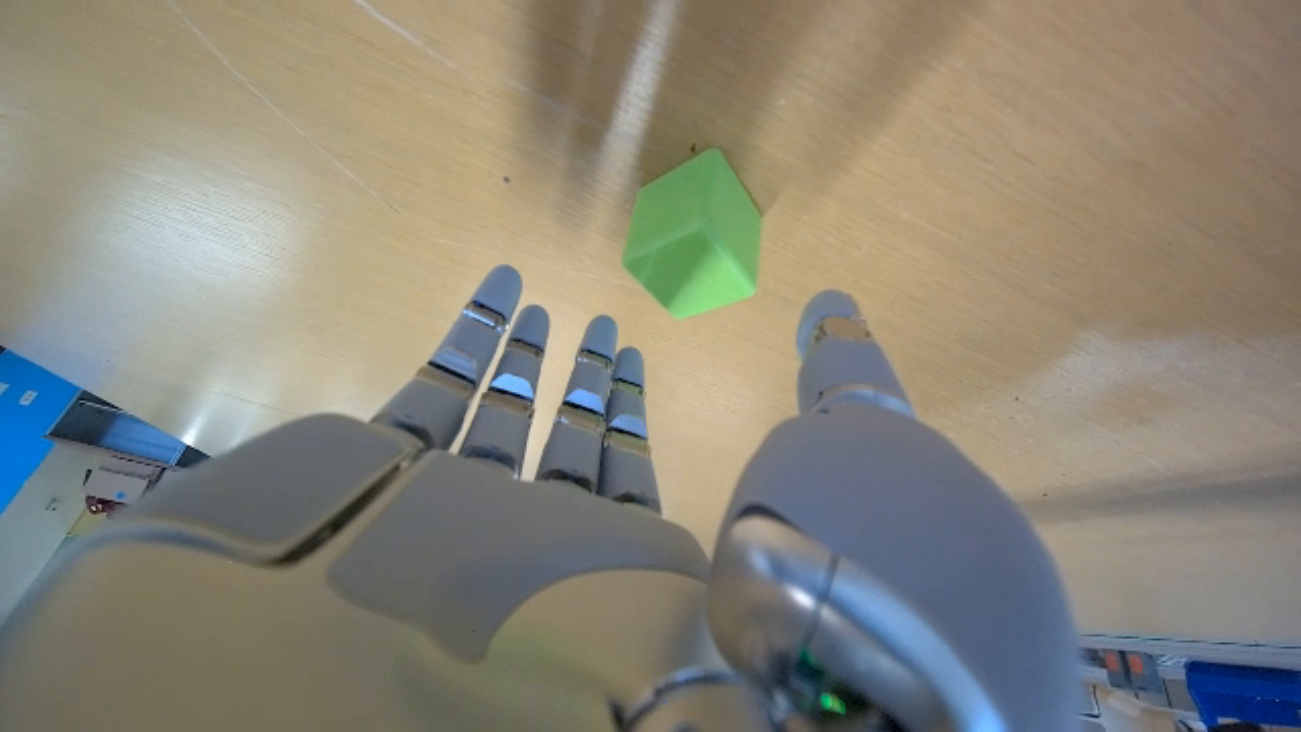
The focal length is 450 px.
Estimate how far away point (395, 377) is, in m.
0.458
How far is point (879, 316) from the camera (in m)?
0.240
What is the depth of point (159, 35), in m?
0.184
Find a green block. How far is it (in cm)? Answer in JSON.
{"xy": [694, 240], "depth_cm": 16.4}
